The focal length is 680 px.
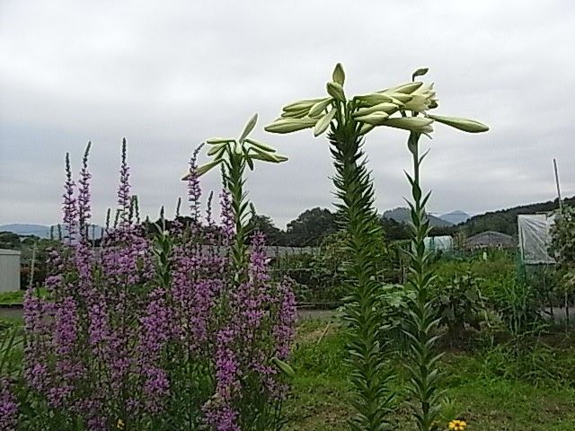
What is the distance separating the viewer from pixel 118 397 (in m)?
2.08

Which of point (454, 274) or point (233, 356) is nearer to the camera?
point (233, 356)

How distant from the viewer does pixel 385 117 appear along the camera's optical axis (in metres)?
1.31

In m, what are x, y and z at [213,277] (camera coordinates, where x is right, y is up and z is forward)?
(-0.25, -0.20, 2.26)

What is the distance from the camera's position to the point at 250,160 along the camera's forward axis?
84.4 inches

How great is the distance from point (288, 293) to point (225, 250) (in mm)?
258

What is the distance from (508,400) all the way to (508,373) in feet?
2.13

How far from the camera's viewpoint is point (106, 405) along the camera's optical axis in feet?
6.84

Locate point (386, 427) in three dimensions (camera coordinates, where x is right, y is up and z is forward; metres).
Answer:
(0.23, -0.50, 1.60)

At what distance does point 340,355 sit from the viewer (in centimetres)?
545

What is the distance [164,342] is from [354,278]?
82 cm

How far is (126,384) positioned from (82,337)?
20 centimetres

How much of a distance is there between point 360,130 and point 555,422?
10.8 feet

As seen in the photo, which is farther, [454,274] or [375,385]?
[454,274]

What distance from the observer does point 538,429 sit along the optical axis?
3836 millimetres

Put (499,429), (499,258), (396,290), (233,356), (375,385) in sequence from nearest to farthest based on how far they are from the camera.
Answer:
(375,385), (233,356), (499,429), (396,290), (499,258)

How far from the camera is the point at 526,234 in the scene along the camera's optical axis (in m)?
9.90

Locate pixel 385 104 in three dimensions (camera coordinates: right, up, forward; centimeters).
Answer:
(19, 21, 131)

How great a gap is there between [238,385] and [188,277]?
381 mm

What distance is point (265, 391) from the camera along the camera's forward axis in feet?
7.11

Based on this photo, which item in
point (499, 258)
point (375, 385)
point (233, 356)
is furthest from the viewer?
point (499, 258)

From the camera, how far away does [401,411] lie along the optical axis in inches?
159

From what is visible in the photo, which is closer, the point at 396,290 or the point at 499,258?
the point at 396,290
